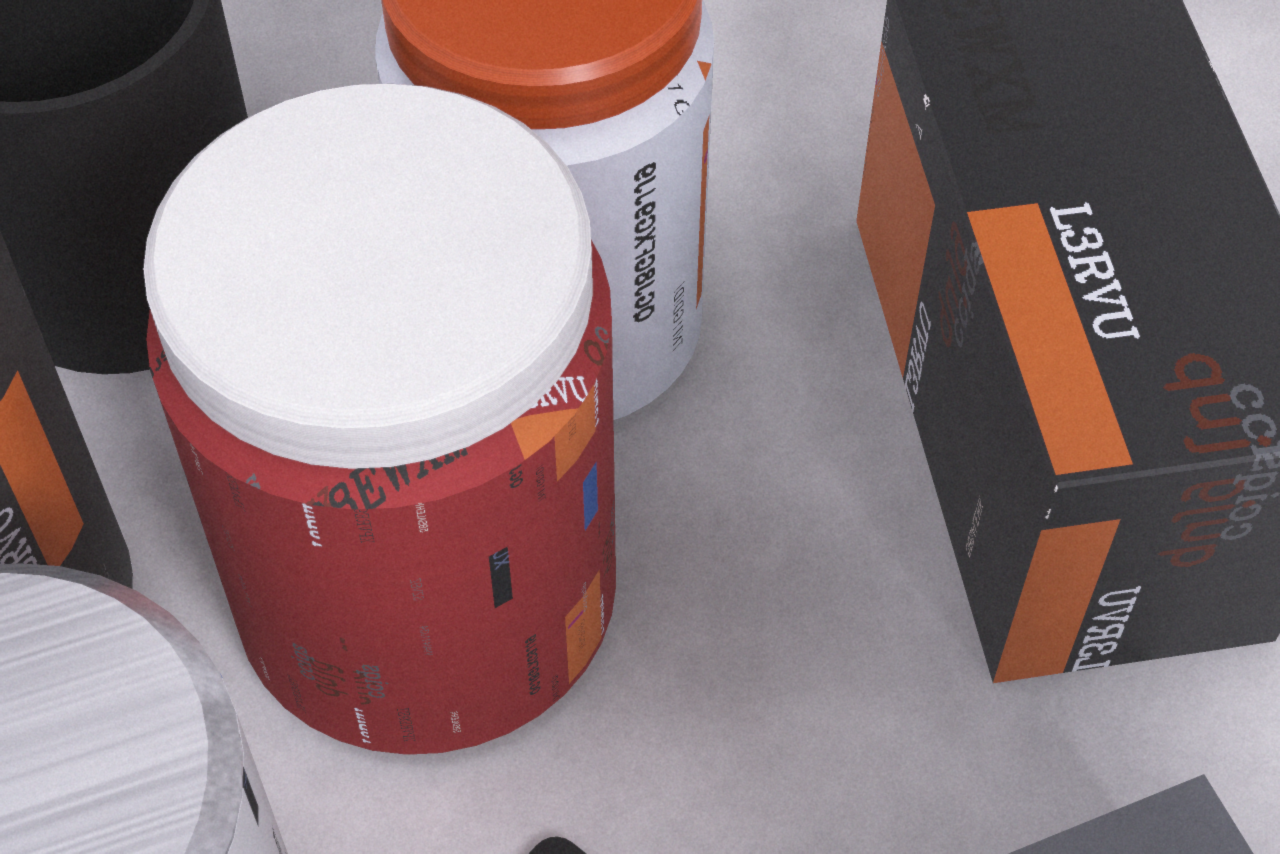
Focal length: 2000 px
Behind the jar at 393,409, at a greater camera distance, sits the spot at pixel 1124,251, by 0.071 meters.
Comparing how far the spot at pixel 494,197 and the spot at pixel 1015,762 are from the camera, the nearer is the spot at pixel 494,197.
The spot at pixel 1015,762 and the jar at 393,409 sit about 0.160 meters from each other.
The 3D distance between the spot at pixel 32,345 and the spot at pixel 494,197 comes to 0.085 meters.
Between the spot at pixel 899,255 and the spot at pixel 136,715, the one more in the foreground is the spot at pixel 136,715.
